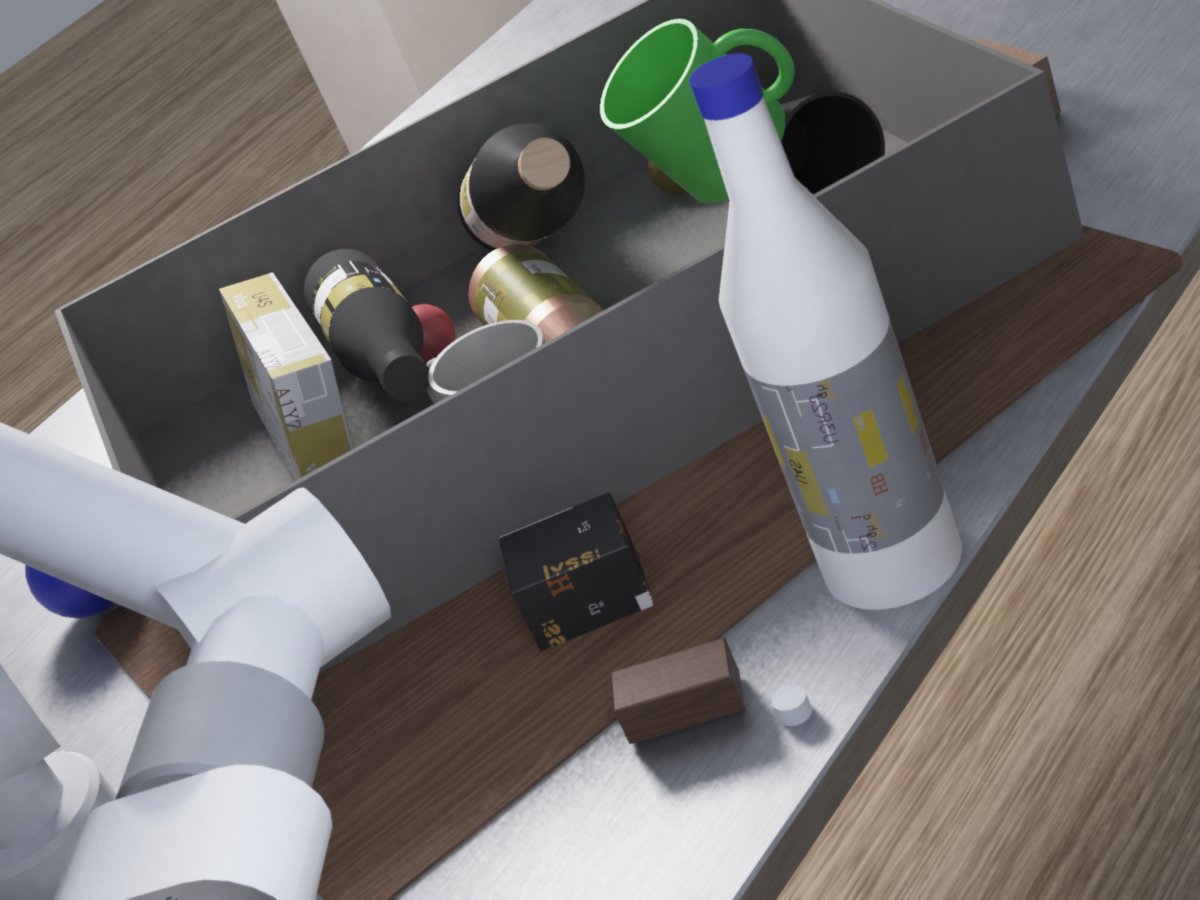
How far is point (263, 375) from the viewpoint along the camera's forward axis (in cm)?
122.9

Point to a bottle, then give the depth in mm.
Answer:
[521, 187], 1164 mm

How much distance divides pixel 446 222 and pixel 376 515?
0.431 m

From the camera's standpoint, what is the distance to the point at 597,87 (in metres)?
1.440

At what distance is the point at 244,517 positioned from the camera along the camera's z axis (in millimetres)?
1035

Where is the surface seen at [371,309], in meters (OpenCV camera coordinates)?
(-0.149, -0.092, 1.208)

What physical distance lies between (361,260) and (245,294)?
85 millimetres

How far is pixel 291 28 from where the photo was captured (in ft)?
10.843

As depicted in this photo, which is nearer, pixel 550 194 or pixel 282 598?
pixel 282 598

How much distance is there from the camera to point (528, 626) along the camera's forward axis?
40.48 inches

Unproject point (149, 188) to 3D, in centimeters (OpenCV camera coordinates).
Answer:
(-109.8, -63.7, 451.1)

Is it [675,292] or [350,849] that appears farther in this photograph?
[675,292]

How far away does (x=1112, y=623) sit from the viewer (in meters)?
2.224

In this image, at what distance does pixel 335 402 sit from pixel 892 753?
46.10 inches

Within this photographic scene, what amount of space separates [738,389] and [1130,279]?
24.7 cm

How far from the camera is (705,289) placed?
1086mm

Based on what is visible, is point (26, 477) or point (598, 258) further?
point (598, 258)

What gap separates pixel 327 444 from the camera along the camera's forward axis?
4.001 feet
